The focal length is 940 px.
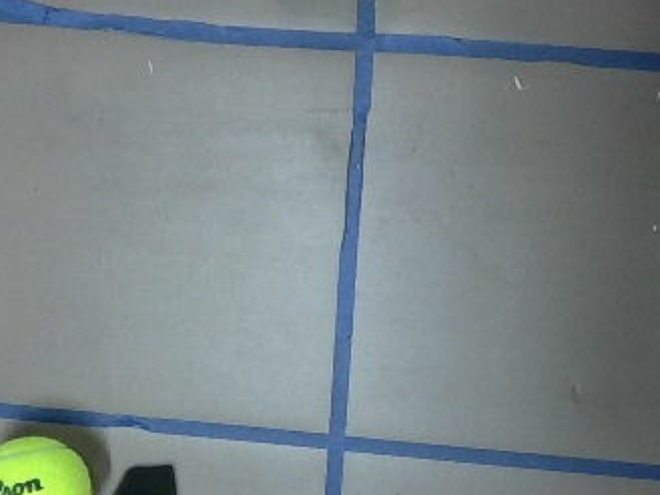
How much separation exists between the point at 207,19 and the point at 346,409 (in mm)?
238

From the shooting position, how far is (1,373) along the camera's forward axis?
1.897 feet

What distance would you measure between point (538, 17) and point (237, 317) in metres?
0.240

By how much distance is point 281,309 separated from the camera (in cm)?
55.0

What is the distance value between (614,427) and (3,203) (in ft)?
1.244

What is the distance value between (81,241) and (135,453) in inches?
5.28

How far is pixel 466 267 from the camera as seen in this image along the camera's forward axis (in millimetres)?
532

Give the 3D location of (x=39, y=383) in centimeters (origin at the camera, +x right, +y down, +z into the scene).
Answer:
(-17.4, 8.2, 57.7)

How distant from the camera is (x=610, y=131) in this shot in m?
0.507

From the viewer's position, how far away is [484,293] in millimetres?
534

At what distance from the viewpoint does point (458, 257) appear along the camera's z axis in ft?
1.744

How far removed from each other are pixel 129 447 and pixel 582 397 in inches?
10.79

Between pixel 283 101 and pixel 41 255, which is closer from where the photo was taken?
pixel 283 101

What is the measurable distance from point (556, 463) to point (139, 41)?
34.2 cm

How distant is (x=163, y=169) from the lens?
54.0 cm

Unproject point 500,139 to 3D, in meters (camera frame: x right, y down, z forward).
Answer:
(0.094, -0.060, 0.515)

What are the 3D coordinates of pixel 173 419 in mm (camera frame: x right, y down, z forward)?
(-94, 104, 573)

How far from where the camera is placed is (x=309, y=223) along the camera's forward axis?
0.537m

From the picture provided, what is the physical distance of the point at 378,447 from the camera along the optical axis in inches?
22.11

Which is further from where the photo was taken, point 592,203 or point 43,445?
point 43,445
